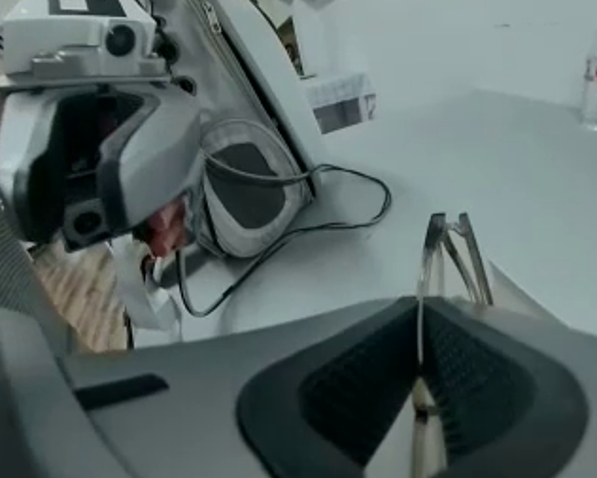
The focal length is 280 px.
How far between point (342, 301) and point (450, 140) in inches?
17.19

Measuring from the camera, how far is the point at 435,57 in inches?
37.78

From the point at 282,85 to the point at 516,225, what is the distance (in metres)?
0.365

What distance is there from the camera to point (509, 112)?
0.553 metres

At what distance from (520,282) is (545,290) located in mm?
26

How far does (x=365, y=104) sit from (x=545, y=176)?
1.813 meters

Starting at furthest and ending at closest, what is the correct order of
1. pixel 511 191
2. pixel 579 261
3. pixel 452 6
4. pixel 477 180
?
pixel 452 6 > pixel 477 180 > pixel 511 191 > pixel 579 261

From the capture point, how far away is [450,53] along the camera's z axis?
2.806 feet

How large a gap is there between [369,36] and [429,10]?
73.1 cm

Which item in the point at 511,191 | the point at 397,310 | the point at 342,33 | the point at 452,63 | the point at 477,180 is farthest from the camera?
the point at 342,33

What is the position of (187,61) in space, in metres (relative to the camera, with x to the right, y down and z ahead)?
(-0.144, -0.192, 0.309)

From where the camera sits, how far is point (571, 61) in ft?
1.279

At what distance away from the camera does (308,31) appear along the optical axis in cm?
259.4

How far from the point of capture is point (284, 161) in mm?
380

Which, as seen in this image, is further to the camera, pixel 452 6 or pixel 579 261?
pixel 452 6

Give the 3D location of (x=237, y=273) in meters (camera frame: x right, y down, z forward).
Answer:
(-0.081, 0.045, 0.411)

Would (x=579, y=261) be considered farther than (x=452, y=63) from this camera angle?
No

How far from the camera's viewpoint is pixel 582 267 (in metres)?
0.202

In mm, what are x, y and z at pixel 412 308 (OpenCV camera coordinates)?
(40, 28, 103)

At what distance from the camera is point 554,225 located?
25.6cm

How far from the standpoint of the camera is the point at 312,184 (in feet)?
1.478

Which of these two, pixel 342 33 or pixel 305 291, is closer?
pixel 305 291

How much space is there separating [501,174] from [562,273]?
224 mm
